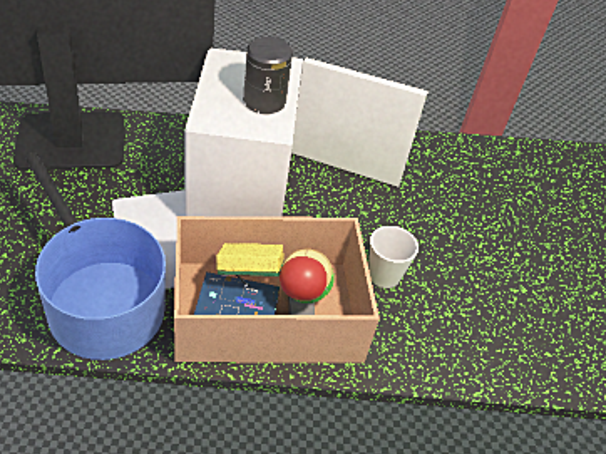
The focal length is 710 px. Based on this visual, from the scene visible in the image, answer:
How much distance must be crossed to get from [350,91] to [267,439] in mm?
997

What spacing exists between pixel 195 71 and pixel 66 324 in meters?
0.56

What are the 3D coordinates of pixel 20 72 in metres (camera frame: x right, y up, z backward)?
(-0.529, 0.289, -1.278)

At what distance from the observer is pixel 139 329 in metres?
1.09

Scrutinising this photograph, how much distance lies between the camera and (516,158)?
154.9 cm

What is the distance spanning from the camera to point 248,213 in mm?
1273

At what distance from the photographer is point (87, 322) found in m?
1.02

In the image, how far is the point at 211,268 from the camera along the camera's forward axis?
124.8 centimetres

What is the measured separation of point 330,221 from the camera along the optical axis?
3.947ft

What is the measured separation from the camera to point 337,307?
1.23 meters

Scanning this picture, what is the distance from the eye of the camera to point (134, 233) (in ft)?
3.81

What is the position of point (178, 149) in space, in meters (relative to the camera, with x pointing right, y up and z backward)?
(-0.257, 0.158, -1.447)

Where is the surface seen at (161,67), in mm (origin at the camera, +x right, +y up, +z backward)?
(-269, 303, -1325)

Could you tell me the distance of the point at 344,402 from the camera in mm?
1991
